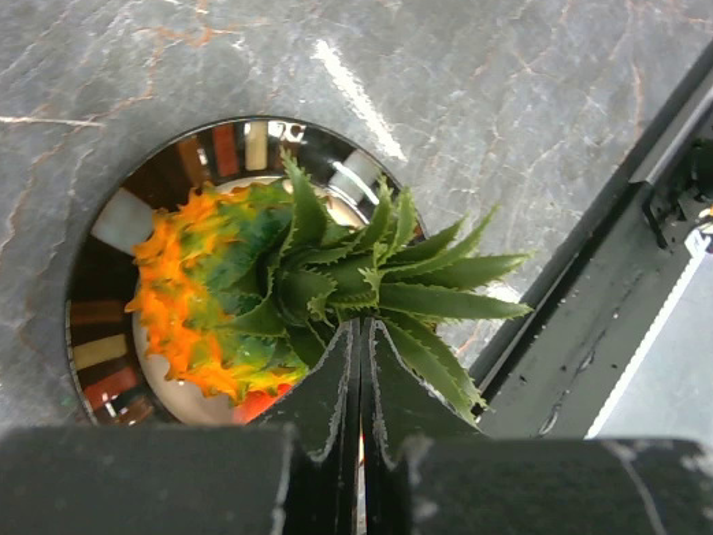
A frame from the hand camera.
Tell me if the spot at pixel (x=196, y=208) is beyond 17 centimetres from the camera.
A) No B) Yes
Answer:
B)
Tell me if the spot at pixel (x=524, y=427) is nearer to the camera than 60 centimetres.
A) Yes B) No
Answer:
A)
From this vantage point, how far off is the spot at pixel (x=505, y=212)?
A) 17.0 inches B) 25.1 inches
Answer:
A)
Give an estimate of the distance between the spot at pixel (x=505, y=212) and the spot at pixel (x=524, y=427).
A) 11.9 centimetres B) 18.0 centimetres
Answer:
B)
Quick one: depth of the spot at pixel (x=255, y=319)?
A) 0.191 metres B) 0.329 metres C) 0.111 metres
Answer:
A)
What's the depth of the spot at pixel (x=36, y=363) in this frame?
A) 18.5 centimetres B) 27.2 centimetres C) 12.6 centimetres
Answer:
B)
